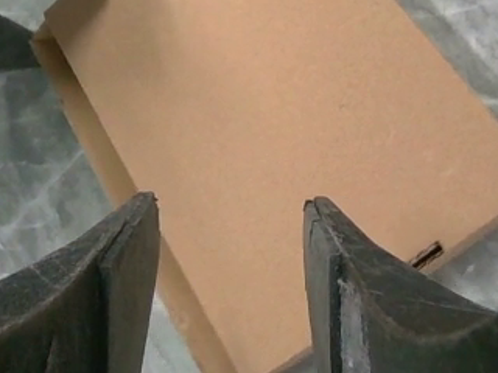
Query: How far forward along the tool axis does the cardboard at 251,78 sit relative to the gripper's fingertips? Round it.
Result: Roughly 9 cm.
